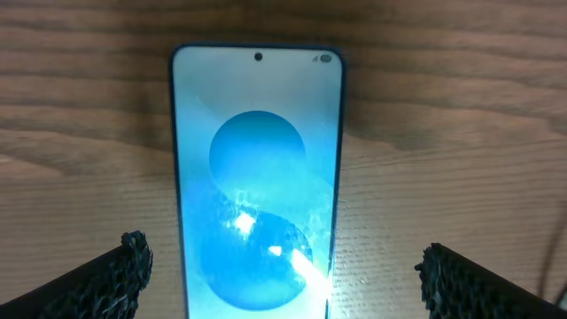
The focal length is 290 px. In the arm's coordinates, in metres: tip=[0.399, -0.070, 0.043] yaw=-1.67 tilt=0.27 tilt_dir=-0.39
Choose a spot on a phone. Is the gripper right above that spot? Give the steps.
Phone: at (259, 94)
Going straight down, the gripper lands at: (276, 214)
Offset right in the image ≈ -0.008 m
Offset up in the image ≈ 0.054 m
Image right, in the arm's axes = (cos(yaw), sin(yaw)) = (cos(-1.67), sin(-1.67)) = (-0.099, -0.995)
Image up, in the arm's axes = (-sin(yaw), cos(yaw)) = (0.995, -0.099)
Move = offset right × image right + offset up × image up = -0.008 × (-0.099, -0.995) + 0.054 × (0.995, -0.099) = (0.055, 0.003) m
New position = tip + move = (0.399, -0.070) + (0.055, 0.003) = (0.454, -0.067) m
Length of the move = √(0.055² + 0.003²) = 0.055 m
Lined up (within 0.02 m)? 0.055 ≥ 0.02, so no
